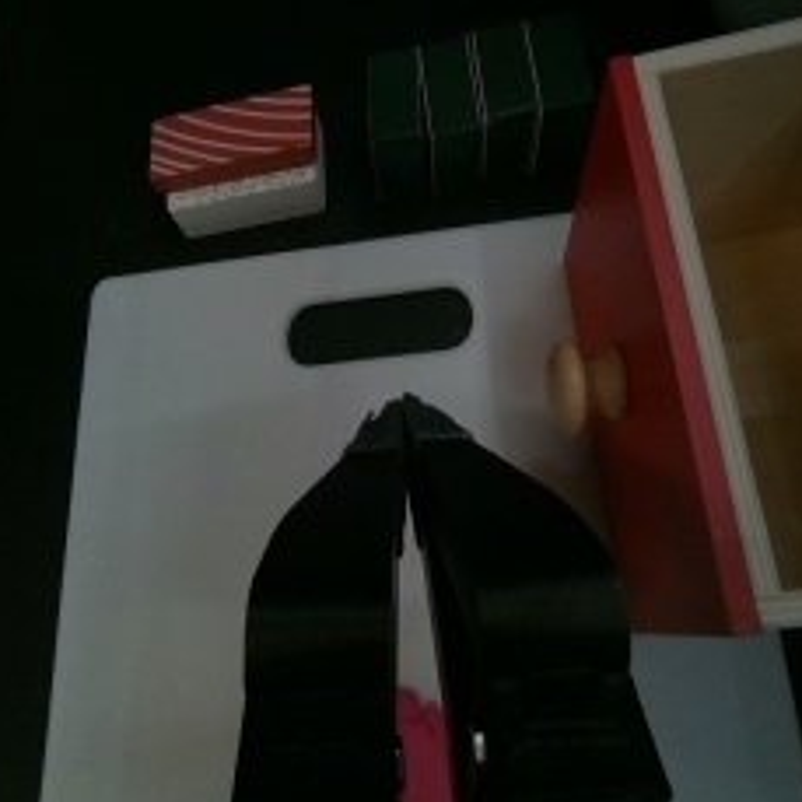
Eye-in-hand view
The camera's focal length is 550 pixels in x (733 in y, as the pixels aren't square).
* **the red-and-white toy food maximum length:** 3.2 in.
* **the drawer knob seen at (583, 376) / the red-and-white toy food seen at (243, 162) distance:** 6.6 in.
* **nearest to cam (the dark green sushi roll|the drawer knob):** The drawer knob.
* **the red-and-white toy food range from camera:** 10.1 in.
